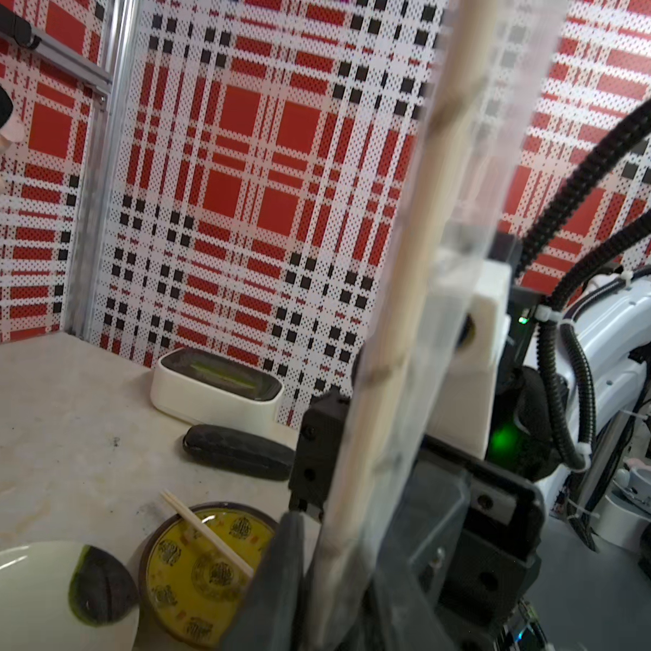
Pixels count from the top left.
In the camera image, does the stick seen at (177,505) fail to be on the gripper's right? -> yes
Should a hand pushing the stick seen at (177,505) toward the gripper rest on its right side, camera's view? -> no
